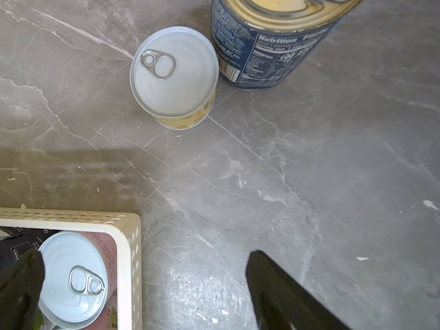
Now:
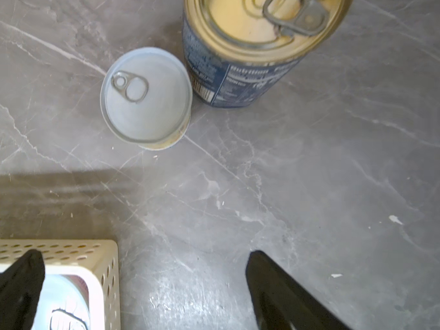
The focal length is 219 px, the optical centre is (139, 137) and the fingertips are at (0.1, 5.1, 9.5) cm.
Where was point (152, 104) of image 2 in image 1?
[178, 80]
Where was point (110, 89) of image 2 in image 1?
[139, 66]
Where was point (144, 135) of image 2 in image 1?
[170, 109]
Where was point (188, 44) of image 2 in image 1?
[217, 19]
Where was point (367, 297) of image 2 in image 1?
[395, 282]
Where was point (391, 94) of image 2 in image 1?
[430, 75]
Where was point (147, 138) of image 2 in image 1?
[174, 113]
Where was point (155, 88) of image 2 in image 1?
[182, 65]
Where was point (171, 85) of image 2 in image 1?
[198, 62]
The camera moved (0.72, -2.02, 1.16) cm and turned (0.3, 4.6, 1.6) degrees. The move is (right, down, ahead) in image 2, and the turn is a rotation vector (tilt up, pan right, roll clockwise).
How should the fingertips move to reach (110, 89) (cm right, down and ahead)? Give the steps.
Match in image 1: (139, 66)
Lens distortion: small, but non-square pixels can throw off triangulation
Estimated depth ≈ 18.6 cm
Right of the camera ≈ -2.5 cm
Down from the camera ≈ -3.9 cm
From the fingertips = (right, down, depth) − fingertips = (-2.5, -3.9, 18.6) − (0.1, 5.1, 9.5) = (-2.6, -9.0, 9.1) cm
Between the fingers? no
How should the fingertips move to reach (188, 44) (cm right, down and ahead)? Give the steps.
Match in image 1: (217, 19)
Lens distortion: small, but non-square pixels can throw off triangulation
Estimated depth ≈ 14.9 cm
Right of the camera ≈ 3.3 cm
Down from the camera ≈ -5.9 cm
From the fingertips = (right, down, depth) − fingertips = (3.3, -5.9, 14.9) − (0.1, 5.1, 9.5) = (3.2, -11.0, 5.4) cm
Between the fingers? no
